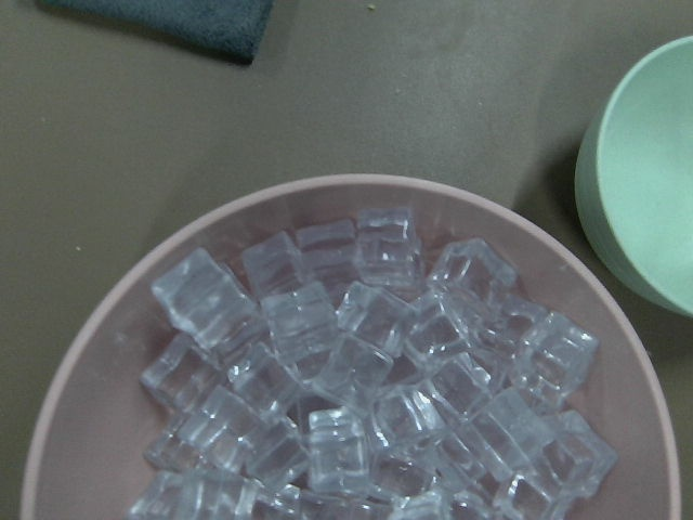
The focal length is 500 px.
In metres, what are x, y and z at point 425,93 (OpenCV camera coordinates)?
(0.042, -0.090, 0.273)

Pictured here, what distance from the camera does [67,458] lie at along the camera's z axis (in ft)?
0.506

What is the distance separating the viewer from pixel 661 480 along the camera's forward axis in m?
0.163

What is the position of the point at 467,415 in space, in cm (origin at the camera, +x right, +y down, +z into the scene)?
(4.6, 6.1, 19.4)

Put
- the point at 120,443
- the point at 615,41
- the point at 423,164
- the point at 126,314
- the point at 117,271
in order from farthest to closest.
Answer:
the point at 615,41 → the point at 423,164 → the point at 117,271 → the point at 120,443 → the point at 126,314

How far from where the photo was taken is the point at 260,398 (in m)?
0.192

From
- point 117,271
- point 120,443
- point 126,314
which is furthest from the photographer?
point 117,271

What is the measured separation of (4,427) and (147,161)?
0.466ft

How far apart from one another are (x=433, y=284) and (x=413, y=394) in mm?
44

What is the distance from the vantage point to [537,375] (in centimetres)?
18.3

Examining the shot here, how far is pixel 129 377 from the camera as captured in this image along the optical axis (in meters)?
0.182

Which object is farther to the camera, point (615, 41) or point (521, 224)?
point (615, 41)

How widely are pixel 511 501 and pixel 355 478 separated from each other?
6.2cm

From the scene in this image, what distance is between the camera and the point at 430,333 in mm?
191

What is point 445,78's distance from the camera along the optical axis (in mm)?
276

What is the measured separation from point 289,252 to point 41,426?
95 millimetres

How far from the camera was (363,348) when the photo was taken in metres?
0.188

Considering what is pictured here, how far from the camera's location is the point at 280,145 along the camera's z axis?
0.262 metres

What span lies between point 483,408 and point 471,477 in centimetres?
2.8

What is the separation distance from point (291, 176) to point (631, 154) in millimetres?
185

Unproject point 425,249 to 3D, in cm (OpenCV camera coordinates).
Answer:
(3.0, -0.3, 19.2)

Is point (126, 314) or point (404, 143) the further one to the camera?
point (404, 143)

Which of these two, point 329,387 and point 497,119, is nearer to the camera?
point 329,387
